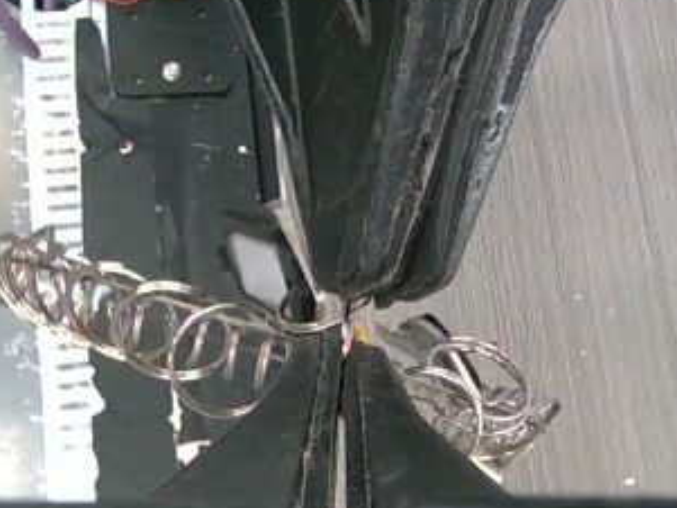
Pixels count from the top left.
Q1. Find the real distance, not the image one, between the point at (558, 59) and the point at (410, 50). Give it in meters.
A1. 0.476 meters.

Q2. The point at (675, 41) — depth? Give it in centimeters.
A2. 58.0 centimeters.

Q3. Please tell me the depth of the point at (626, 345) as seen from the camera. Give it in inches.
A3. 21.0 inches.

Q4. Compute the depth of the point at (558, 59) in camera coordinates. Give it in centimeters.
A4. 56.3 centimeters.

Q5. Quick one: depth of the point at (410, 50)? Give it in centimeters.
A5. 11.7 centimeters.

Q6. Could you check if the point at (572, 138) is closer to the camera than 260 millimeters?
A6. No.

